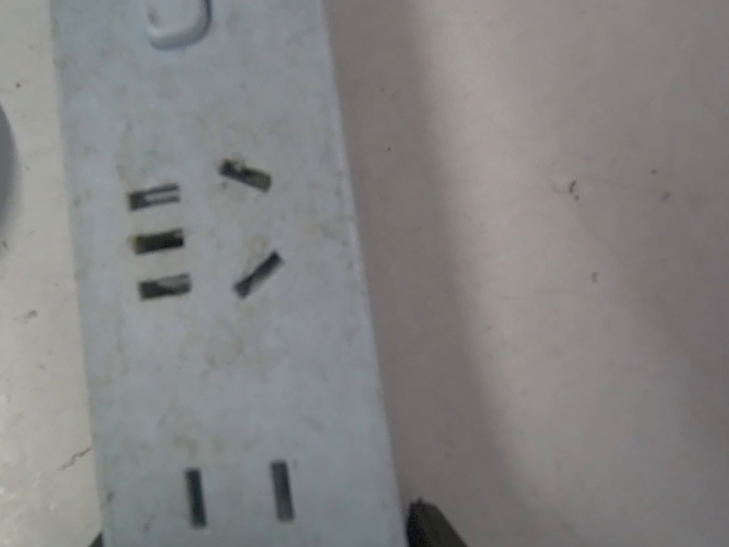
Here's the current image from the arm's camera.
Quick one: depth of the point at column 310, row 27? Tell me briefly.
7.7 cm, roughly.
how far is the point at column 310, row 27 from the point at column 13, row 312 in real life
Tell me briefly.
I'd say 7.8 cm.
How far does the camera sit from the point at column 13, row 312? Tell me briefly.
Approximately 9.0 cm.
